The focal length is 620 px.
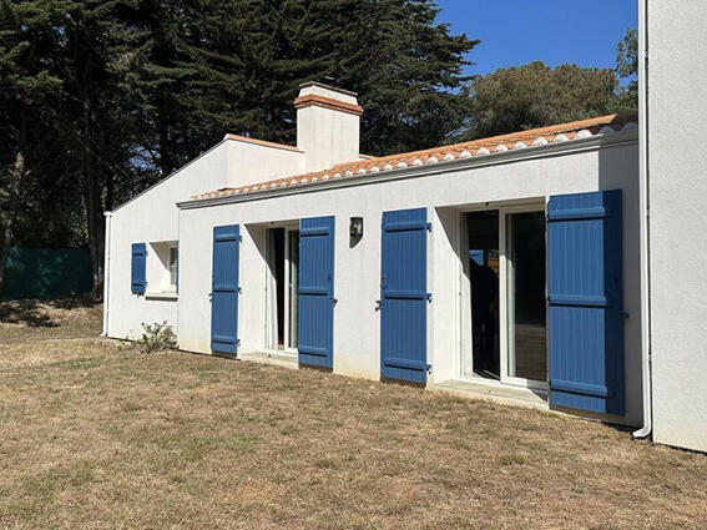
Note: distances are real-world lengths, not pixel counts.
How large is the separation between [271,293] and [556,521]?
6639mm

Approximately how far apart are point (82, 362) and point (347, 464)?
647 cm

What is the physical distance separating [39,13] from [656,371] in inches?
611

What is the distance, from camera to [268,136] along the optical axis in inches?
765

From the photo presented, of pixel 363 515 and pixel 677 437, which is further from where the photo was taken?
pixel 677 437

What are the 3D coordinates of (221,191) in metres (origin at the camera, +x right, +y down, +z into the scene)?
(-2.16, -1.21, 10.21)

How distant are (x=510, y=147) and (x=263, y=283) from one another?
4635 millimetres

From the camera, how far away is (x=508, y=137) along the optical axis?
7187 millimetres

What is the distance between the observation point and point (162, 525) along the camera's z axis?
339 cm

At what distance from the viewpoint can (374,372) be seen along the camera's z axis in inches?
291

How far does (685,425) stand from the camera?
4506mm

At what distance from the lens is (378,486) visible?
12.9 feet

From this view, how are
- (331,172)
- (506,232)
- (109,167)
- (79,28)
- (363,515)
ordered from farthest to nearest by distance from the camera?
(109,167) > (79,28) > (331,172) > (506,232) > (363,515)

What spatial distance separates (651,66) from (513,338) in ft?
9.90

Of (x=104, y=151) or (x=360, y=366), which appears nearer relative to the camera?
(x=360, y=366)

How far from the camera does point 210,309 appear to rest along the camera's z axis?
395 inches

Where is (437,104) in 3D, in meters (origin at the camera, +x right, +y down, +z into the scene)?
(3.01, -5.79, 22.20)

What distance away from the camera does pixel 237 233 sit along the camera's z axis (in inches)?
368

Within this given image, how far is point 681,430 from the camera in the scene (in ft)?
14.9

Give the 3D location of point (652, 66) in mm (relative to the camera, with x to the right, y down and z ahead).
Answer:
(2310, -1531, 4714)

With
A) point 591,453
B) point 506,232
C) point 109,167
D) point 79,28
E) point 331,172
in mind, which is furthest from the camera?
point 109,167

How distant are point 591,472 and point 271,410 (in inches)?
120

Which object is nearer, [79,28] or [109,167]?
[79,28]
